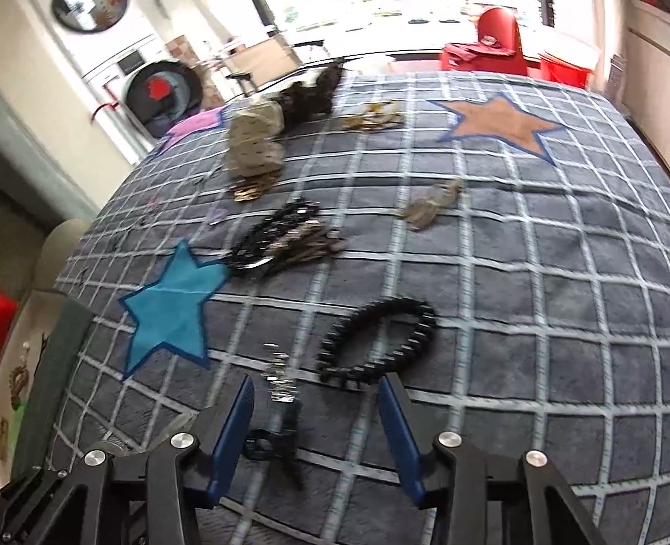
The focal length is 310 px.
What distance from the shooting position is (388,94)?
33.2 centimetres

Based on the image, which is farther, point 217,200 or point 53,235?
point 53,235

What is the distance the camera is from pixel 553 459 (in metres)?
0.094

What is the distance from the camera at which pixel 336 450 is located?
4.92 inches

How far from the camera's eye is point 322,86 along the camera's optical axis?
0.949ft

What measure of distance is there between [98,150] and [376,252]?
1272mm

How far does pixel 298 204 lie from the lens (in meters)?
0.228

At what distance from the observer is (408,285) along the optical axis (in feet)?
0.551

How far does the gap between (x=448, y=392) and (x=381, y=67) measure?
1805 millimetres

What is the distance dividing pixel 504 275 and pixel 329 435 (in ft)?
0.414

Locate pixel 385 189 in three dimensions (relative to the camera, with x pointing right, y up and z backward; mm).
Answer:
(38, 61, -220)

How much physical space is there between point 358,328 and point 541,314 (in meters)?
0.101

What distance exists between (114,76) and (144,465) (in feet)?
6.054

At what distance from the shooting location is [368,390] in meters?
0.140

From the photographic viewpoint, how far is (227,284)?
8.10 inches

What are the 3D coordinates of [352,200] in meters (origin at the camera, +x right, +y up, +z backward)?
(0.013, 0.053, -0.222)

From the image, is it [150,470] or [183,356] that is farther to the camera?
[183,356]

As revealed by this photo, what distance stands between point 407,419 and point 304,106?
1.056 ft

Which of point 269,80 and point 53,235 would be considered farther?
point 269,80

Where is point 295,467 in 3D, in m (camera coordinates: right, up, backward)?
(-0.017, -0.089, -0.121)

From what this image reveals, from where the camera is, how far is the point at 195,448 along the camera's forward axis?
67 millimetres

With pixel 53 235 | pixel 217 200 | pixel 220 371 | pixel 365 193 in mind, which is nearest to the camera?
pixel 220 371

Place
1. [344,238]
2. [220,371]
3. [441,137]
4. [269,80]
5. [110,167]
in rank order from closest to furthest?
[220,371] < [344,238] < [441,137] < [110,167] < [269,80]
